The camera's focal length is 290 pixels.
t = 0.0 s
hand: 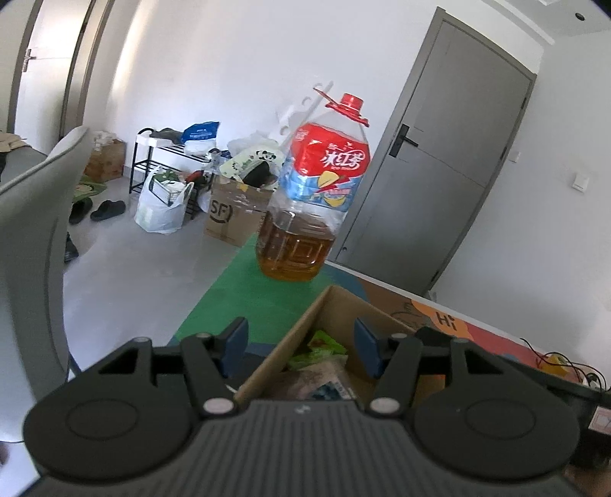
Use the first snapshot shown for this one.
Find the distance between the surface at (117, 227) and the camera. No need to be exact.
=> 5 feet
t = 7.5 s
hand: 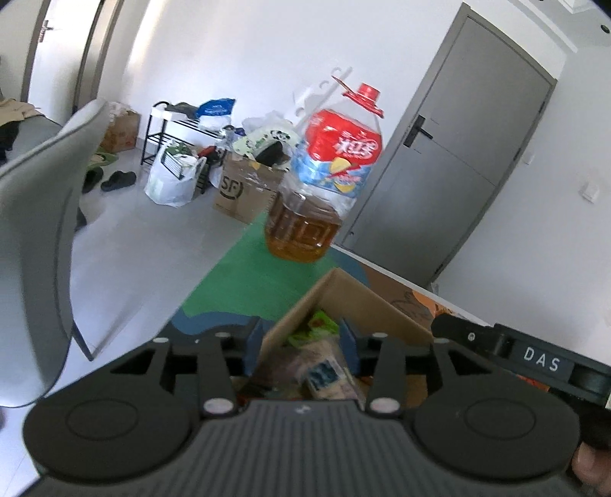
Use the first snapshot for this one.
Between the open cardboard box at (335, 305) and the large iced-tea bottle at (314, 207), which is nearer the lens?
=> the open cardboard box
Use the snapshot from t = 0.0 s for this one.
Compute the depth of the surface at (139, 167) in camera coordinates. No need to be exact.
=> 6 feet
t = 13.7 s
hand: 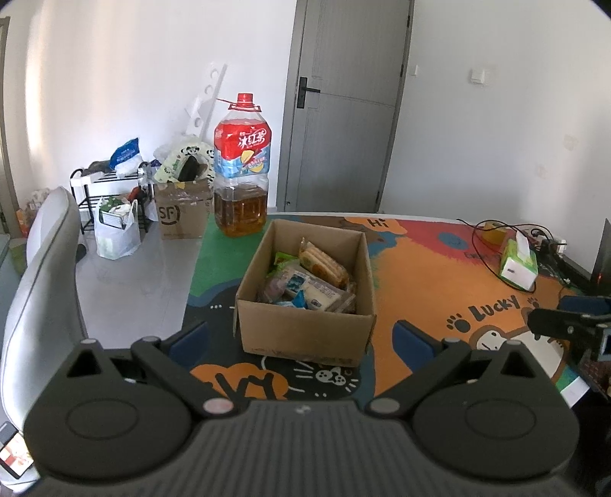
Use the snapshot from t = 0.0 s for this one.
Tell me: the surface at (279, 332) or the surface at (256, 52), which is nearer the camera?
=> the surface at (279, 332)
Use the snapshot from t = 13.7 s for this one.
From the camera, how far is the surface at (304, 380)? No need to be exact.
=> 1 foot
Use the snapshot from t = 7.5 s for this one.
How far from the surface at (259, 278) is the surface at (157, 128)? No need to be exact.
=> 7 feet
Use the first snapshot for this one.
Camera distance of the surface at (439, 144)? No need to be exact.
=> 5 feet
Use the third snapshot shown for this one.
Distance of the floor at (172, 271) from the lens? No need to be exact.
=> 5 feet
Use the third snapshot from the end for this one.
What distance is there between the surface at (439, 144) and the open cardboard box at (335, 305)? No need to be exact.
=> 6 feet
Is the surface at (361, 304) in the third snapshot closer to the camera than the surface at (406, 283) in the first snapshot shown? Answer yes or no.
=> yes
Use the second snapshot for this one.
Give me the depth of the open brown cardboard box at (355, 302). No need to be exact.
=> 1 foot
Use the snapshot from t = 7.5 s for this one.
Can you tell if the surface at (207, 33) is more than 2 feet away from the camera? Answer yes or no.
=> yes
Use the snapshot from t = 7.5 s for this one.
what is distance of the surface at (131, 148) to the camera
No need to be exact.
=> 7 feet
